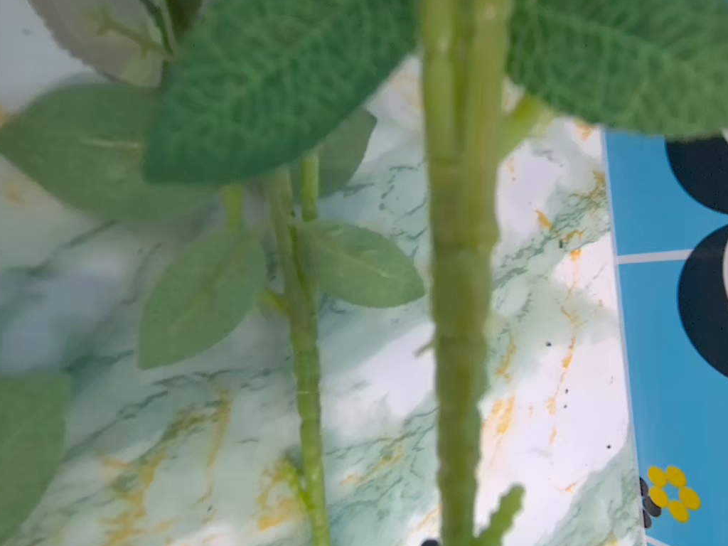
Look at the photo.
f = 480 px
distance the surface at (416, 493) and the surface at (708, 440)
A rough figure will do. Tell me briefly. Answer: The 3D distance between the surface at (416, 493) and the surface at (708, 440) comes to 20cm.
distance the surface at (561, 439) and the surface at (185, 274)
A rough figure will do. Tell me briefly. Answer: The 3D distance between the surface at (561, 439) and the surface at (185, 274) comes to 15cm.
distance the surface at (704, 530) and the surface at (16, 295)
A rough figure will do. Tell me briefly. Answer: The 3D distance between the surface at (704, 530) and the surface at (16, 295) comes to 34cm.
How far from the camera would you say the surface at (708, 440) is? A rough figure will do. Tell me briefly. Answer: The distance from the camera to the surface at (708, 440) is 24cm.
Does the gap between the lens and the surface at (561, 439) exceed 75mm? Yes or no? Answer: Yes
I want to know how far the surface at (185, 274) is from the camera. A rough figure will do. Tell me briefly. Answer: From where the picture was taken, the surface at (185, 274) is about 12cm away.
